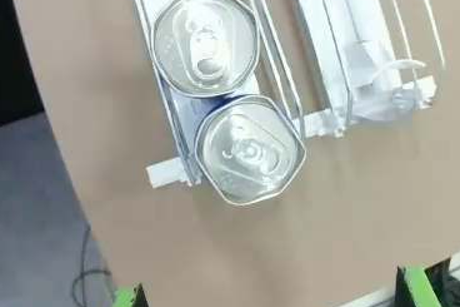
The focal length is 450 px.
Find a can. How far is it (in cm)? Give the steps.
Location: (206, 34)
Edge pixels: (153, 43), (259, 43)
Size in the image = 259 − 153 = 106 px
Real size ≈ 4.9 cm
Depth = focal length × real size ÷ size in the image = 450 × 4.9 ÷ 106 = 20.8 cm
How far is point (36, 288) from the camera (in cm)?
125.2
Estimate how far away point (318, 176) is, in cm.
36.9
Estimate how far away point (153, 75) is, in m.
0.335
